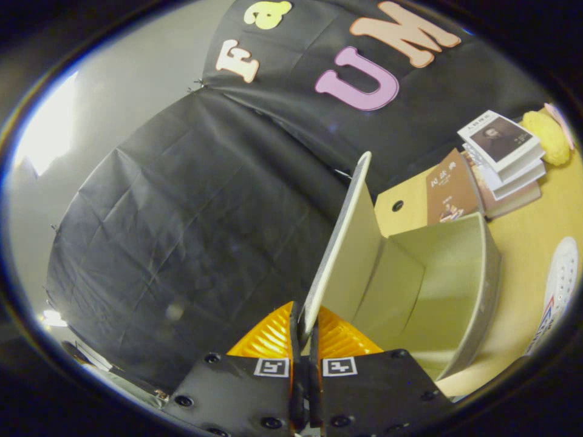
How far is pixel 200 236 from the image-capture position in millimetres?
769

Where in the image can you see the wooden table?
[526, 255]

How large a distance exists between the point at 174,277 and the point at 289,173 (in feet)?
2.54

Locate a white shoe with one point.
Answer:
(559,279)

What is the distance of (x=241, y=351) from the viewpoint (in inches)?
2.95

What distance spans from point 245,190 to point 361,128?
633mm

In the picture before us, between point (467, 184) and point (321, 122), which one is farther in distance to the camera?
point (321, 122)

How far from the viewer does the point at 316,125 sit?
2.995 ft

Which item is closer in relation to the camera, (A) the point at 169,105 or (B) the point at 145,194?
(B) the point at 145,194

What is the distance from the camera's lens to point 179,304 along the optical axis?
0.66m

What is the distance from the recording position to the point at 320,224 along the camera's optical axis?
0.93m

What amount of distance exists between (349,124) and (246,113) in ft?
1.88

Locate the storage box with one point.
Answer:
(447, 285)

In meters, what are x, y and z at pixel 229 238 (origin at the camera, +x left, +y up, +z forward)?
(0.261, -0.092, 0.802)

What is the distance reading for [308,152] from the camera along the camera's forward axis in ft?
3.35

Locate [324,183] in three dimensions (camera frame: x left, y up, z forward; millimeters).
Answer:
(-167, 206, 994)

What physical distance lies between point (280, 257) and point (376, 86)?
3.070 ft

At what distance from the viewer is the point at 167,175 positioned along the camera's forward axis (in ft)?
2.61

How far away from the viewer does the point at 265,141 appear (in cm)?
97.7

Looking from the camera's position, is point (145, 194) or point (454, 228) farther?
point (145, 194)
